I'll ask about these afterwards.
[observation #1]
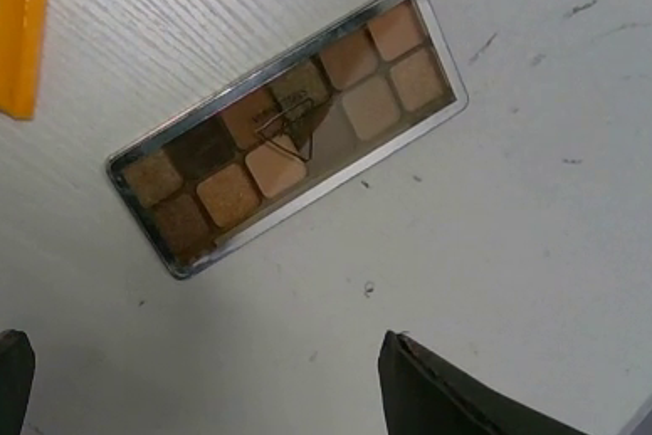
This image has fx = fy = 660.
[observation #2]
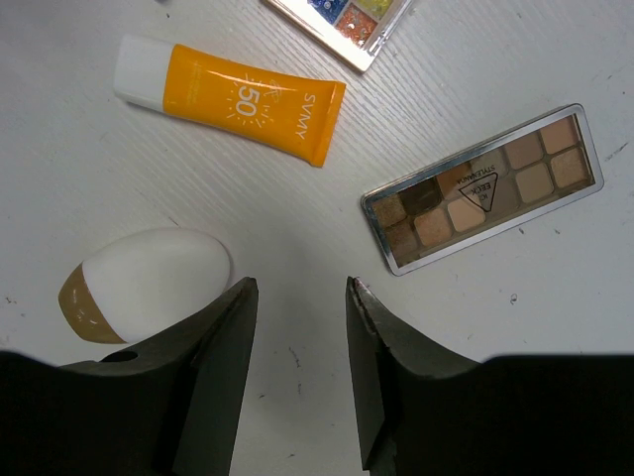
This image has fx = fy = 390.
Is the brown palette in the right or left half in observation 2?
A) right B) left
A) right
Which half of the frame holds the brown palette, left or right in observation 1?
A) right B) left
B) left
